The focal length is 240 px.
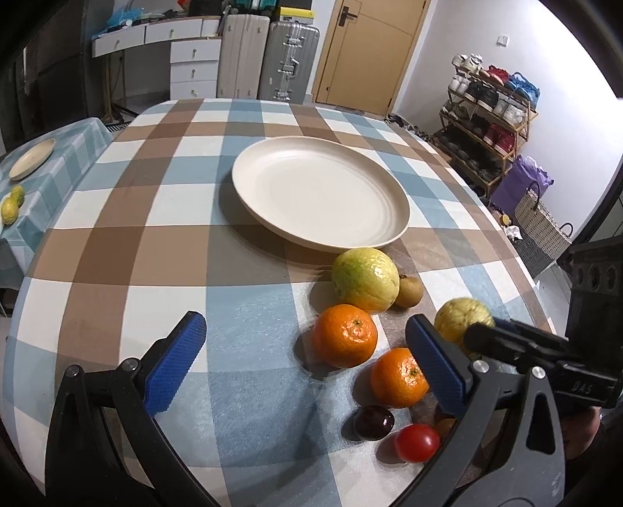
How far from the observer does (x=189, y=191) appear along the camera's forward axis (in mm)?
233

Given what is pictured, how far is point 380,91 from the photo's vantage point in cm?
218.1

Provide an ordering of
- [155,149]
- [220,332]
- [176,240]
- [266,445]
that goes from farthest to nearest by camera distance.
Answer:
[155,149], [176,240], [220,332], [266,445]

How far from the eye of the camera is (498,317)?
0.21 metres

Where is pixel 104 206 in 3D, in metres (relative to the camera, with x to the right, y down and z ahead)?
(-0.222, -0.042, 0.193)

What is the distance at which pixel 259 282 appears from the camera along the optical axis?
183 mm

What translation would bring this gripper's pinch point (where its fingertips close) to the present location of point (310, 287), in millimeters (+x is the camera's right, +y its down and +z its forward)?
(5, 0, 59)

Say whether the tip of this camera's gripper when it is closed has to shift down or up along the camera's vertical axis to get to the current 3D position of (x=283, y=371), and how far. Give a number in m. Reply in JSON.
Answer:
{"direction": "down", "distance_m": 0.049}

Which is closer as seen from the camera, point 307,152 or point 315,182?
point 315,182

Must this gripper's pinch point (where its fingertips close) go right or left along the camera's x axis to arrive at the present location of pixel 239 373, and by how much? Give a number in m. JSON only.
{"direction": "left", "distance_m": 0.042}

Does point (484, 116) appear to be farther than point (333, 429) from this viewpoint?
Yes

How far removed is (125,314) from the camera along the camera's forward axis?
0.443 ft

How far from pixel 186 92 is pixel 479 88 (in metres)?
2.07

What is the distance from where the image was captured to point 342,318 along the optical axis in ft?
0.45

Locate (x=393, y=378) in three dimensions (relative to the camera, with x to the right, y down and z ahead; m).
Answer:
(0.053, 0.081, 0.121)

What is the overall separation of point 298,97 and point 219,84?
609mm

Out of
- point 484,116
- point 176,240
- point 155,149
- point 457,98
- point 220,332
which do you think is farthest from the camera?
point 457,98

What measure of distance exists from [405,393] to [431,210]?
27.6 cm

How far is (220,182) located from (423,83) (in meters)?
2.68

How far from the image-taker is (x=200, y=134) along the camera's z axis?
32.6 centimetres

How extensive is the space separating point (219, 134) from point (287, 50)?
148.8cm

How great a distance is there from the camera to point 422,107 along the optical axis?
6.523 feet

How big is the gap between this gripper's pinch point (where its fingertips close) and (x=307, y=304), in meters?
0.05

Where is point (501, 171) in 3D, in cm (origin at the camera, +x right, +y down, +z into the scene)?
(134.7, -49.4, 117.4)

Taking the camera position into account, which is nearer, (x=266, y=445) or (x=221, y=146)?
(x=266, y=445)

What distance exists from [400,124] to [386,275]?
98.52 inches

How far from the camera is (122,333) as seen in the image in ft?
0.41
